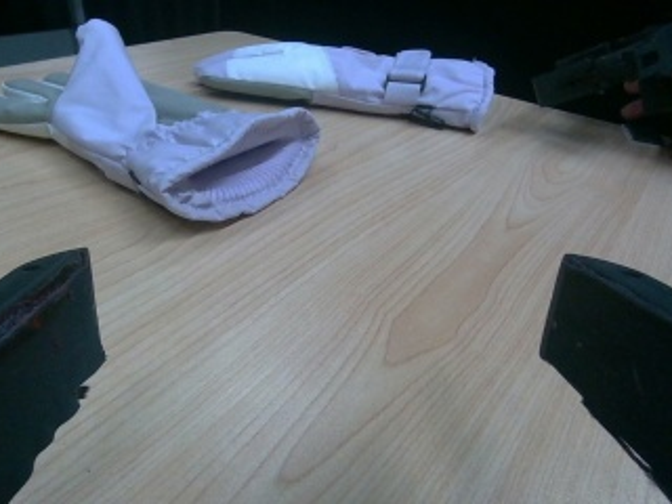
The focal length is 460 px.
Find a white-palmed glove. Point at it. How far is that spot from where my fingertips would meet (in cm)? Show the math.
Where the fingertips would meet: pixel (316, 282), depth ~ 11.4 cm
White-palmed glove: pixel (412, 85), depth ~ 35.5 cm
Forward = object depth - fingertip depth = 35.5 - 11.4 = 24.1 cm
Right of the fingertips ~ 9.6 cm
Down from the fingertips ~ -13.8 cm
Total distance = sqrt(forward**2 + right**2 + down**2) = sqrt(24.1**2 + 9.6**2 + (-13.8)**2) = 29.4 cm
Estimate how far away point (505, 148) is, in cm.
33.4
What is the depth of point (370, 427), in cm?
14.5
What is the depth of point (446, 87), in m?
0.355
